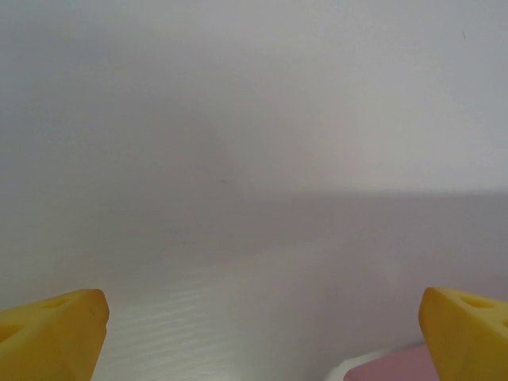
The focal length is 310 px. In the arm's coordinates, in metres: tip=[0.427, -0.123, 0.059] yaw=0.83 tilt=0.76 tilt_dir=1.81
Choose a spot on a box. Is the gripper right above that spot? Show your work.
Box: at (397, 367)
Going straight down, the gripper lands at: (215, 288)
Gap right in the image ~ 0.101 m
Gap up in the image ~ -0.048 m
Image right, in the arm's axes = (cos(yaw), sin(yaw)) = (cos(0.83), sin(0.83)) = (0.675, 0.738)
Image up, in the arm's axes = (-sin(yaw), cos(yaw)) = (-0.738, 0.675)
Move = gap right * image right + gap up * image up = 0.101 * (0.675, 0.738) + (-0.048) * (-0.738, 0.675) = (0.104, 0.042) m
Target = tip + move = (0.427, -0.123) + (0.104, 0.042) = (0.531, -0.081) m
Length of the move = sqrt(0.104**2 + 0.042**2) = 0.112 m
Lined up (within 0.02 m)? 0.112 >= 0.02, so no
